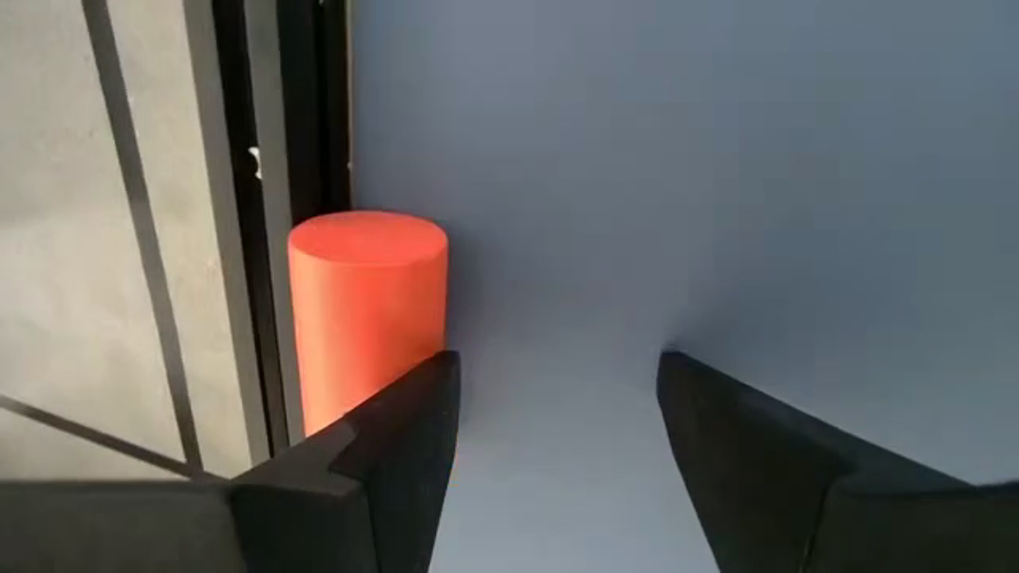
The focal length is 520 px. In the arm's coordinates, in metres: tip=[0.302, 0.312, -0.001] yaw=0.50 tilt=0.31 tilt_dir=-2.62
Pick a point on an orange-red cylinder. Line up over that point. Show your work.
Orange-red cylinder: pixel (366, 319)
Spot straight below the gripper: (563, 375)
Gap right in the image ≈ -0.032 m
Gap up in the image ≈ 0.019 m
Image right, in the arm's axes = (cos(yaw), sin(yaw)) = (cos(0.50), sin(0.50)) = (0.878, 0.479)
Image up, in the arm's axes = (-sin(yaw), cos(yaw)) = (-0.479, 0.878)
Move = gap right × image right + gap up × image up = -0.032 × (0.878, 0.479) + 0.019 × (-0.479, 0.878) = (-0.037, 0.001) m
New position = tip + move = (0.302, 0.312) + (-0.037, 0.001) = (0.265, 0.313) m
Distance to move = √((-0.037)² + 0.001²) = 0.037 m
Lined up already (within 0.02 m)? 0.037 ≥ 0.02, so no
